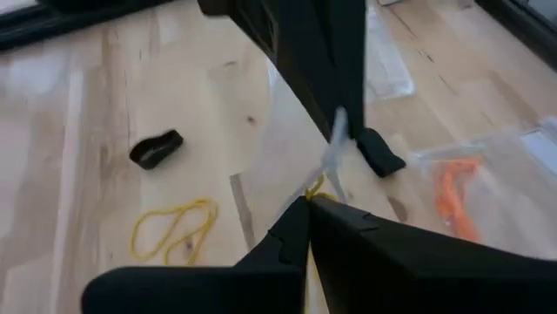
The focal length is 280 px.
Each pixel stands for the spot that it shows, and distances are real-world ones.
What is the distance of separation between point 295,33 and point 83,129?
352mm

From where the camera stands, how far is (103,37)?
0.420 meters

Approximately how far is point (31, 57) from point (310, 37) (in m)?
0.521

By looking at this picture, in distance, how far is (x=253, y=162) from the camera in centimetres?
28.7

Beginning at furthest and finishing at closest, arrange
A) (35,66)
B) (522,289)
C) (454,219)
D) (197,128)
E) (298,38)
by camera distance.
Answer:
(35,66) > (197,128) > (454,219) > (298,38) > (522,289)

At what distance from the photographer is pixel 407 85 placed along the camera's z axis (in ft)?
1.017

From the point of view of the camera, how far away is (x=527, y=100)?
28.3 centimetres

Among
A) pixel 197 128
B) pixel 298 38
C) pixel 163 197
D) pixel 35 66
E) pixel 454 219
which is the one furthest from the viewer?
pixel 35 66

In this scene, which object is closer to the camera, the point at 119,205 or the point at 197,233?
the point at 197,233

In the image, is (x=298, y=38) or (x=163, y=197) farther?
(x=163, y=197)

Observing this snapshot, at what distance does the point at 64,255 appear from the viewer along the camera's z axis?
263 millimetres

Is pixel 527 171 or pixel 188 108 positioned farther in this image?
pixel 188 108

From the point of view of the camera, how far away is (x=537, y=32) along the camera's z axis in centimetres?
30.4

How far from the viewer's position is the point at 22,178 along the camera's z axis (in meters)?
0.312

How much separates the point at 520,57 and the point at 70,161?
0.515m

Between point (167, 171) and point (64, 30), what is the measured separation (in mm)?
331

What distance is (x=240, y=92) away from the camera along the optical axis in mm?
334

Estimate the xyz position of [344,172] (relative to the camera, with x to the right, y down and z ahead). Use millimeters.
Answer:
(61, 13, 269)

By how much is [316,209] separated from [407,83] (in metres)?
0.278

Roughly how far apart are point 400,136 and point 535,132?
12.3 cm

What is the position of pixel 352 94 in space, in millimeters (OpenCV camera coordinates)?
(22, -19, 85)

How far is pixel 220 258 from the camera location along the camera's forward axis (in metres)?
0.245

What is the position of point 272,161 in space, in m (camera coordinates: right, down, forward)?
(-0.007, 0.003, 0.284)
